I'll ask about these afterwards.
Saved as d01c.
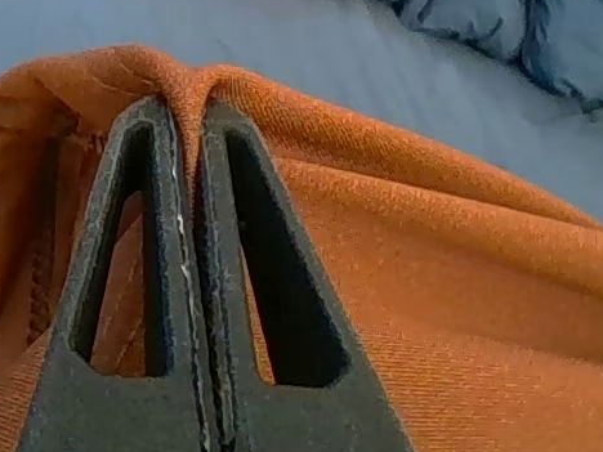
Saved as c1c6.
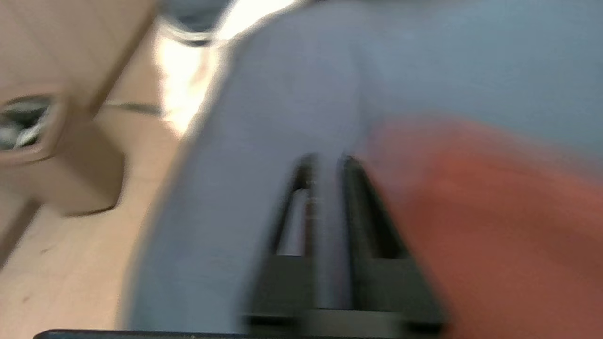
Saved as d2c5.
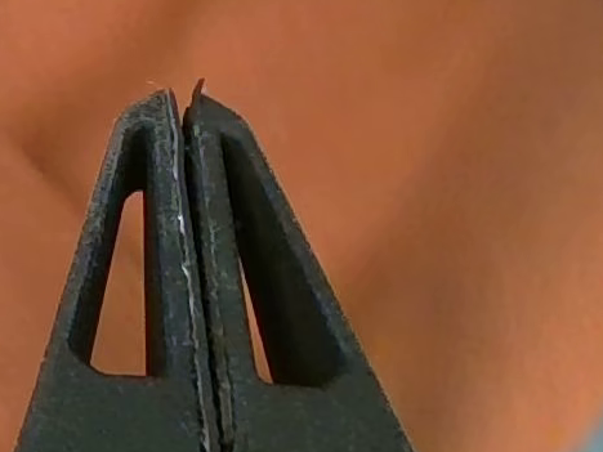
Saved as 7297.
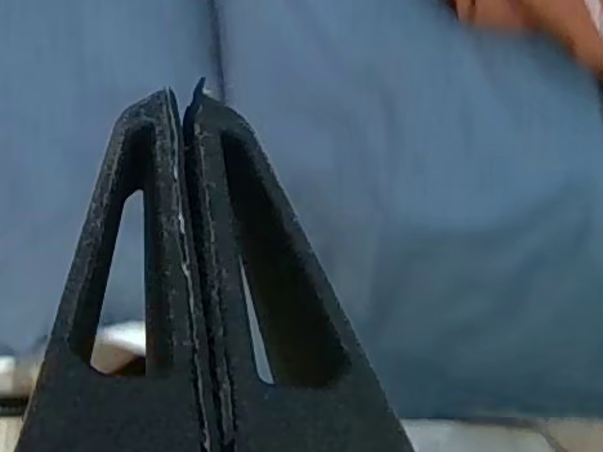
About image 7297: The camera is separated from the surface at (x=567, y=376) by 56cm.
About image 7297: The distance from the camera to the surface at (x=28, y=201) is 35cm.
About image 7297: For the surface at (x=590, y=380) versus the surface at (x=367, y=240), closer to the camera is the surface at (x=367, y=240).
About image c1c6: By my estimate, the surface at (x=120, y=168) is 99cm from the camera.
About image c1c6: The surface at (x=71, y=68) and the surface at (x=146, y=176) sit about 43cm from each other.
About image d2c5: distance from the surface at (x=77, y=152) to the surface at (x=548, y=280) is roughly 13cm
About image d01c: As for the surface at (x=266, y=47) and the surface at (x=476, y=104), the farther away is the surface at (x=476, y=104).
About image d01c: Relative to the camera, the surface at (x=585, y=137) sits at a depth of 132cm.
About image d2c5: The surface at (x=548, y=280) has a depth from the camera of 25cm.
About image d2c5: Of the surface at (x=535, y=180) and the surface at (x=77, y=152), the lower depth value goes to the surface at (x=77, y=152).
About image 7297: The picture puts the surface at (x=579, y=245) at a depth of 47cm.
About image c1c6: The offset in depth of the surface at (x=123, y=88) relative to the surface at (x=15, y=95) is 47cm.
